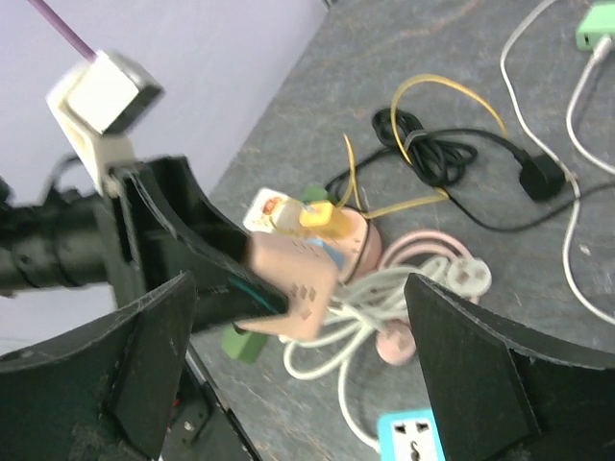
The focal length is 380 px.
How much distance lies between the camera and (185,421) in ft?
1.637

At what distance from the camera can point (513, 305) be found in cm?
32.4

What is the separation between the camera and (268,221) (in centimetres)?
44.2

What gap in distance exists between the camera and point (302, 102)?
679 millimetres

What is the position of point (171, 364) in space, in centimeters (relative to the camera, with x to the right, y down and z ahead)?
(-4.3, 4.3, 12.1)

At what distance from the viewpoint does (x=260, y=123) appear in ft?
2.436

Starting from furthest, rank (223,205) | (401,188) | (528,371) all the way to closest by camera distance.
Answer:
(223,205)
(401,188)
(528,371)

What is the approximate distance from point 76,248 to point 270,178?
0.436m

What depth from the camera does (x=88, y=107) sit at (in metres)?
0.203

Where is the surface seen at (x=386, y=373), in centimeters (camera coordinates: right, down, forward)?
(8.0, 14.0, 37.0)

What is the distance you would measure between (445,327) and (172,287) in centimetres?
8.9

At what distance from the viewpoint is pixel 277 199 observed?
0.449 m

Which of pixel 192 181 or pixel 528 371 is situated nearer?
pixel 528 371

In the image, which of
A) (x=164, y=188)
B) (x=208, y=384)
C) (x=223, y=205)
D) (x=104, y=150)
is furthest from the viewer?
(x=223, y=205)

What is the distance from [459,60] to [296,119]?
28.6cm

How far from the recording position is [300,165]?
0.601 metres

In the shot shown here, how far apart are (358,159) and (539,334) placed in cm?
45.2

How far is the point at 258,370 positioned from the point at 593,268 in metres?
0.371

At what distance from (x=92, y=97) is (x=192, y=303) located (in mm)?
136

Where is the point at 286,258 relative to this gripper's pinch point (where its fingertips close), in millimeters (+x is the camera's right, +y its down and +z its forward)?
(-10, -3, 88)

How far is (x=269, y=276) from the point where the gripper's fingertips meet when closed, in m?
0.089

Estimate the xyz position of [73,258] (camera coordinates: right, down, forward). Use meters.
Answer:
(-0.139, 0.017, 0.224)

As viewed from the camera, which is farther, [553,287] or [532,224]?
[532,224]

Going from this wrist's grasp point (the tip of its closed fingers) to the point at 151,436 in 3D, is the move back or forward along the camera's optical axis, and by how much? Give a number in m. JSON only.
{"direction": "back", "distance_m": 0.043}

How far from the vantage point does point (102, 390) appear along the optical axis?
0.080 meters

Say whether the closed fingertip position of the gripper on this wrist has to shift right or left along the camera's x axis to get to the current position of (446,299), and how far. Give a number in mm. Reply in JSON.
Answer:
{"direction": "right", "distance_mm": 44}

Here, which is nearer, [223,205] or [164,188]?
[164,188]
